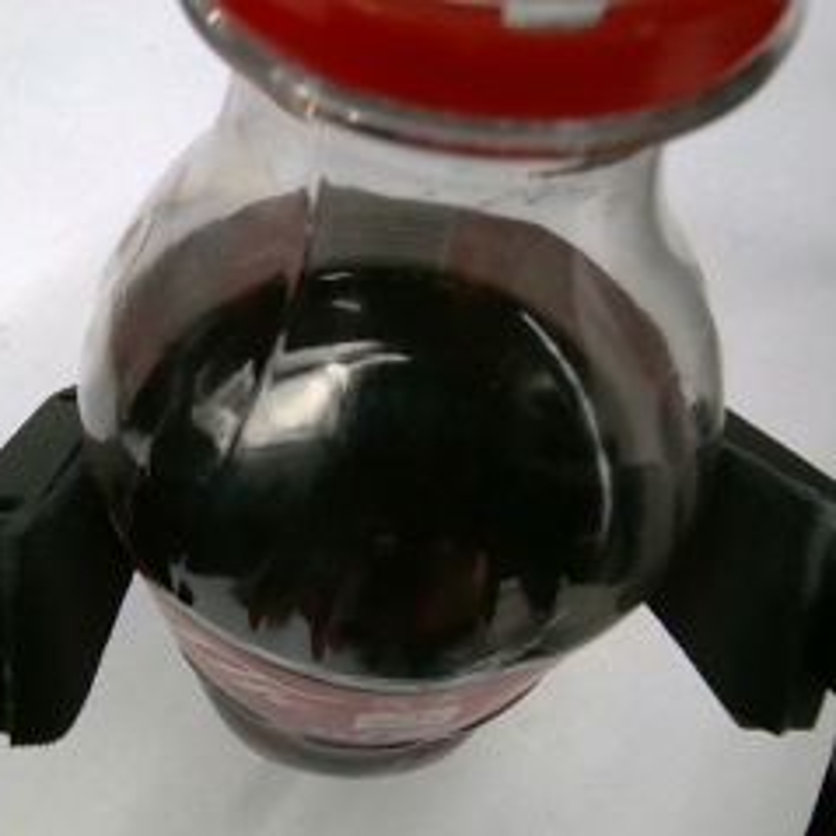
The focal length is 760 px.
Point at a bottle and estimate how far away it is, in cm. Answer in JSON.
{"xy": [404, 376], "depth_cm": 6.6}
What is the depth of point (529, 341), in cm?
6.6
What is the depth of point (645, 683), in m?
0.21
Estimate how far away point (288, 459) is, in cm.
6.8
